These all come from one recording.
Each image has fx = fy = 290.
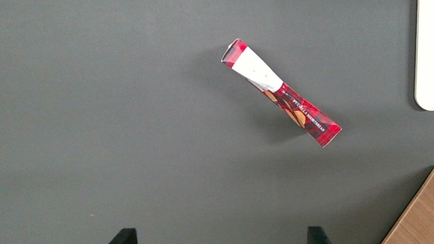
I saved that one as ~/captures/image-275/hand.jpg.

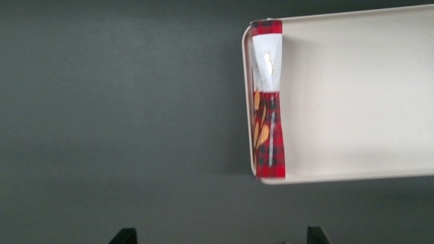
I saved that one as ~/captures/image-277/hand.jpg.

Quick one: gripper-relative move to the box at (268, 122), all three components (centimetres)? Right 4.9 centimetres, up 3.4 centimetres, forward 23.5 centimetres
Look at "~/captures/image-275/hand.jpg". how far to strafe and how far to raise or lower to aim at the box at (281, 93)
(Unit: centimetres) Right 7.2 centimetres, up 7.2 centimetres
